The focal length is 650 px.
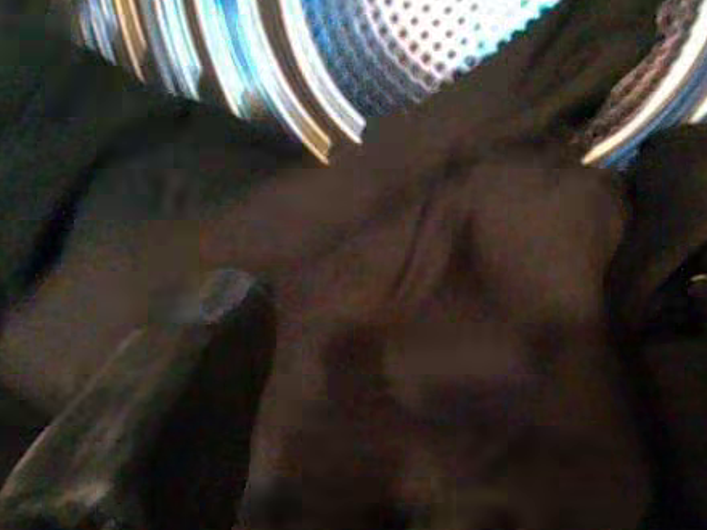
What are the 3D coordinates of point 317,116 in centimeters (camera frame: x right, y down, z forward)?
(-3.1, -12.9, 57.8)

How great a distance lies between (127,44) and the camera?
54.5 cm

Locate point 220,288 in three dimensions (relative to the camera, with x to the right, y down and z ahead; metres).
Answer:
(-0.017, 0.003, 0.085)

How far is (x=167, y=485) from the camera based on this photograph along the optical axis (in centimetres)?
6.4

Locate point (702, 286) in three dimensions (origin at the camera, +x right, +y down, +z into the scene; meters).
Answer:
(0.051, 0.003, 0.091)

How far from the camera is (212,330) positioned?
0.243ft

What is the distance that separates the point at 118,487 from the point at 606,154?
470mm

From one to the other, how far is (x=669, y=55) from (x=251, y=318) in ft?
1.604

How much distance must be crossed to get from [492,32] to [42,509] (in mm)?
530

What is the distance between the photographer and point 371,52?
561 millimetres

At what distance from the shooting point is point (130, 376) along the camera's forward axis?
0.068 meters

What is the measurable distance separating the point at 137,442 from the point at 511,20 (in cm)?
52.4

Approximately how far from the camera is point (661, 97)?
477 mm

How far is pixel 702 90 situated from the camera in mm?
470

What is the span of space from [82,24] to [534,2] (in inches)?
13.68

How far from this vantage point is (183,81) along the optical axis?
56.8 cm

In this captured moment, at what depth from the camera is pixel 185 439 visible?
6.8 centimetres
